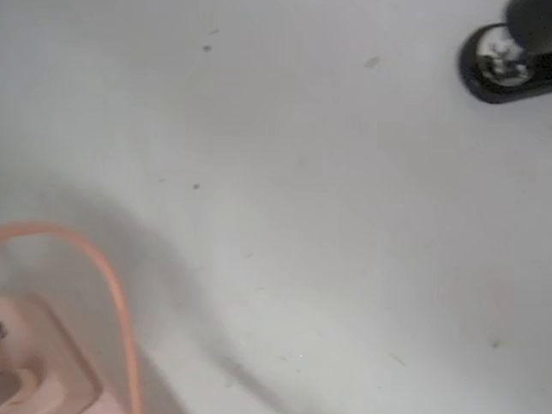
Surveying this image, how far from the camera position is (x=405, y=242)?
0.911ft

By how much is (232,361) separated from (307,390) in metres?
0.036

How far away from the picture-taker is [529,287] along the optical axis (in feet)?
0.913

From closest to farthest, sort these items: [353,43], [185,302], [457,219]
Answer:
[185,302] < [457,219] < [353,43]

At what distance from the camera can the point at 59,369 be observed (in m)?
0.183

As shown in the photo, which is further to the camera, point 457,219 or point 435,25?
point 435,25

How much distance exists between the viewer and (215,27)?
11.74 inches

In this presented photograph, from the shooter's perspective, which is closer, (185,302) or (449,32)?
(185,302)

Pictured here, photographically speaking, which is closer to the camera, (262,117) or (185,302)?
(185,302)

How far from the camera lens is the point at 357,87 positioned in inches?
11.74

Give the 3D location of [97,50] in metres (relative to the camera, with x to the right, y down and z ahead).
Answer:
(-0.085, -0.067, 0.288)

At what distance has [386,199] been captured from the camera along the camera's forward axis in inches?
11.13

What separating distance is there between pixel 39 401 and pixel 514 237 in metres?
0.224

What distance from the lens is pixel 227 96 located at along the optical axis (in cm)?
28.9

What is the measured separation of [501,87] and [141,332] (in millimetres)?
205

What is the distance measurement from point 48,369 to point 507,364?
20.3cm

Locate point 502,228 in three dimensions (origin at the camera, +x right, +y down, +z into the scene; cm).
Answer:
(11.1, 1.1, 28.5)

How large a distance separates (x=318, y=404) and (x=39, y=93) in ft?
0.611

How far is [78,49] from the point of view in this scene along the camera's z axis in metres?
0.287

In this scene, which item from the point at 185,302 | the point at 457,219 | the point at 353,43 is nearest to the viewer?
the point at 185,302

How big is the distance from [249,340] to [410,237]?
90mm

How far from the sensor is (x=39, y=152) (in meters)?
0.271

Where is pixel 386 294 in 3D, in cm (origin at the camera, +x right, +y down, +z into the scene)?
(5.2, 3.9, 26.9)
